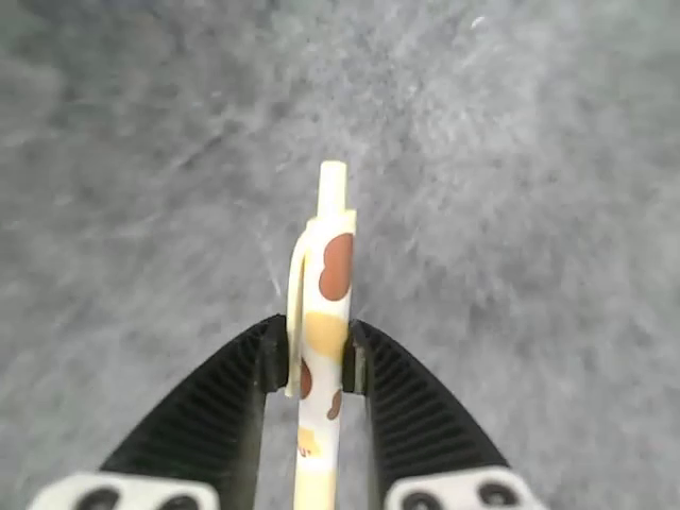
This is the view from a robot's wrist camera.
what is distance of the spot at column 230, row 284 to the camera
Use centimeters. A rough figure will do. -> about 15 cm
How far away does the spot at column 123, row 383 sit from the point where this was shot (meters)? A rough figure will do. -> about 0.16 m
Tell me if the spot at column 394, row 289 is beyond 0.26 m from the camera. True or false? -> false
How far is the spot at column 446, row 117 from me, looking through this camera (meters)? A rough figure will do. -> about 0.13 m
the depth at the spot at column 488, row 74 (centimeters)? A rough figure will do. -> about 12 cm
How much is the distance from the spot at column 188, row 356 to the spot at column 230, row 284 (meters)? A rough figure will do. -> about 0.03 m
